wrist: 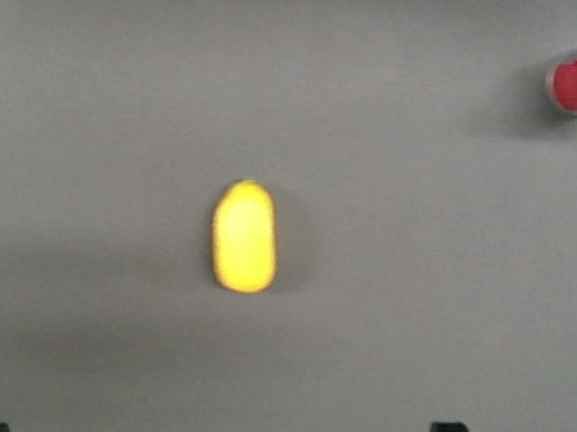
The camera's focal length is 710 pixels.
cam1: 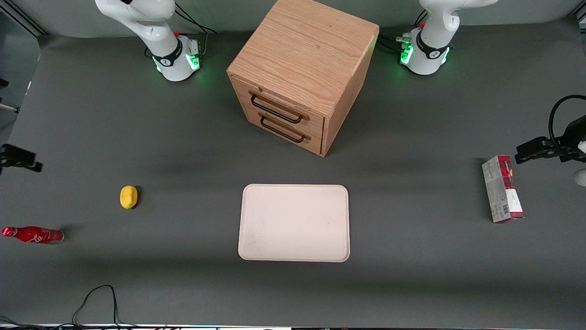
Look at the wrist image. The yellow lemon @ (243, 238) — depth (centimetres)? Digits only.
53.0
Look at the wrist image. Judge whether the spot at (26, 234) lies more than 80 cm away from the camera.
no
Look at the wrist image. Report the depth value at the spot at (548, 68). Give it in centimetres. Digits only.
56.4
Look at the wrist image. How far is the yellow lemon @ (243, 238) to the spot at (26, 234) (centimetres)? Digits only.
18.4
